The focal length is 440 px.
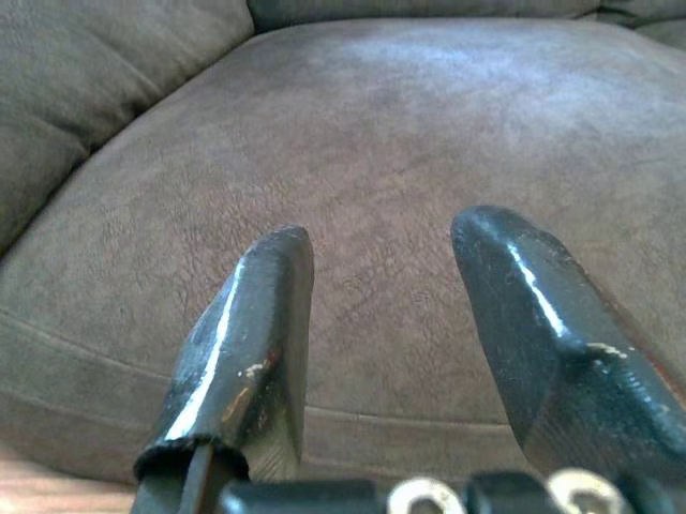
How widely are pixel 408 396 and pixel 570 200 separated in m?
0.133

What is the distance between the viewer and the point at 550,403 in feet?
0.203

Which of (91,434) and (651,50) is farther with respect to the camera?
(651,50)

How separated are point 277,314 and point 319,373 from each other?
0.158m

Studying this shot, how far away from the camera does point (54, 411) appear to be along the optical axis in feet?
0.785

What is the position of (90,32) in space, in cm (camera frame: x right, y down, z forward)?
(-18.6, -16.1, 31.8)

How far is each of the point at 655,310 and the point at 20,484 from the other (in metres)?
0.387

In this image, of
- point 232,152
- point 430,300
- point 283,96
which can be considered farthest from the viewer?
point 283,96

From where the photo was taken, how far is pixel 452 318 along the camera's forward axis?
0.674ft

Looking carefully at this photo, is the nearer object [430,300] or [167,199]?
[430,300]

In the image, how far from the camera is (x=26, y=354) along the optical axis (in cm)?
23.0

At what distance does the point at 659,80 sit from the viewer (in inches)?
12.43

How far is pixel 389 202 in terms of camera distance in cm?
23.4

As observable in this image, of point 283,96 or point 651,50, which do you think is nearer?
point 283,96

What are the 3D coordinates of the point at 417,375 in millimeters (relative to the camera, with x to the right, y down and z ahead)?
(36, 60, 205)

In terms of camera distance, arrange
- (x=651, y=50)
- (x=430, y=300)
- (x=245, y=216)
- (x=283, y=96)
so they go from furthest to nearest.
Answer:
(x=651, y=50) > (x=283, y=96) > (x=245, y=216) > (x=430, y=300)

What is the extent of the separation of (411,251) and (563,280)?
0.156 metres

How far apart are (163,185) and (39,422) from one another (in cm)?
15.5

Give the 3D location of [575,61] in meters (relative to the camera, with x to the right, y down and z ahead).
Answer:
(0.187, -0.151, 0.342)

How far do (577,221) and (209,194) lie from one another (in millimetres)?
201

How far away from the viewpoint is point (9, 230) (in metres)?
0.240

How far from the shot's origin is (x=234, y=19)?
1.697 ft

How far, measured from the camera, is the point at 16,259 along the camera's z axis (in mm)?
240
